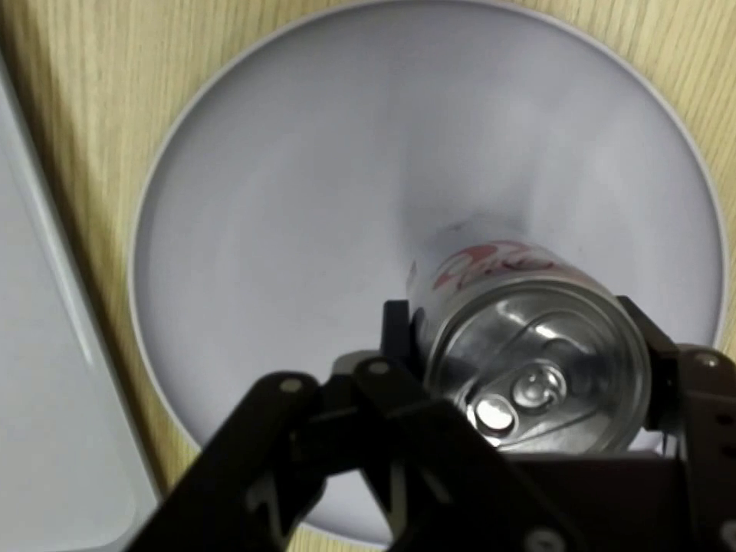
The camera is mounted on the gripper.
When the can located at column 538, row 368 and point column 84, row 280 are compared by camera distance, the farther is point column 84, row 280.
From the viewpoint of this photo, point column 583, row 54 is 21.7 centimetres away.
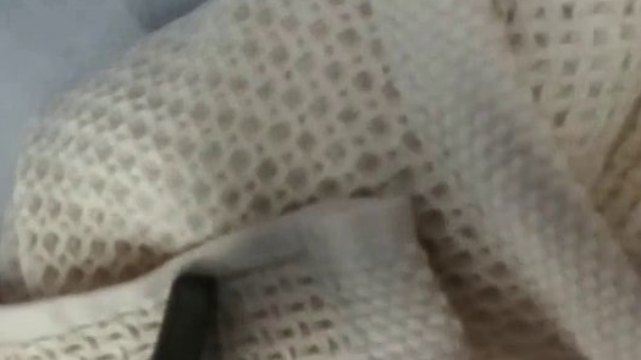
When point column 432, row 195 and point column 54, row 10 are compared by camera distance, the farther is point column 54, row 10.
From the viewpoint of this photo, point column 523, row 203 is 13.8 centimetres away.
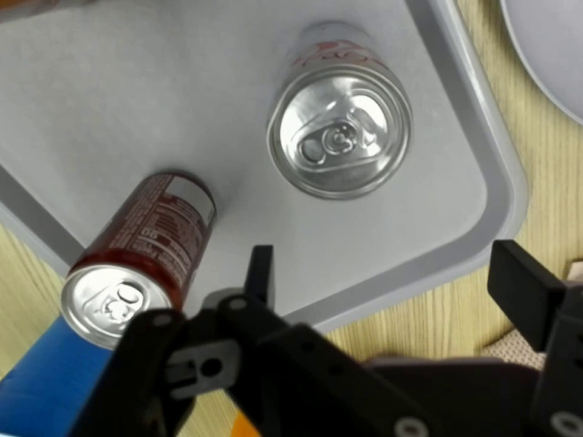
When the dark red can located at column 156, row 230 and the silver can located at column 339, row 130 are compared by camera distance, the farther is the dark red can.
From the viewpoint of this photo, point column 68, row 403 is 28.5 centimetres away.
